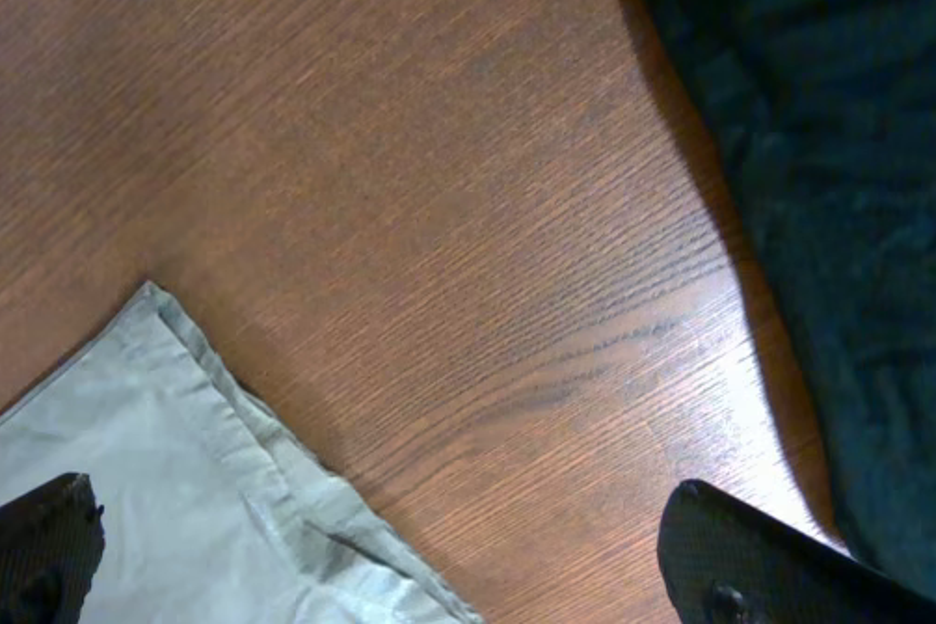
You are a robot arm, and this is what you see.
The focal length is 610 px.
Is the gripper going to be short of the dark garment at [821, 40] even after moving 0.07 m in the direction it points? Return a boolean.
true
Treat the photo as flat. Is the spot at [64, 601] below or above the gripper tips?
The spot at [64, 601] appears below the gripper tips in the photo.
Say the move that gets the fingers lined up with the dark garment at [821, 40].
Adjust 0.148 m to the right and 0.063 m up.
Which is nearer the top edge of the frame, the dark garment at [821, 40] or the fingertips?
The dark garment at [821, 40] is nearer the top of the frame than the fingertips.
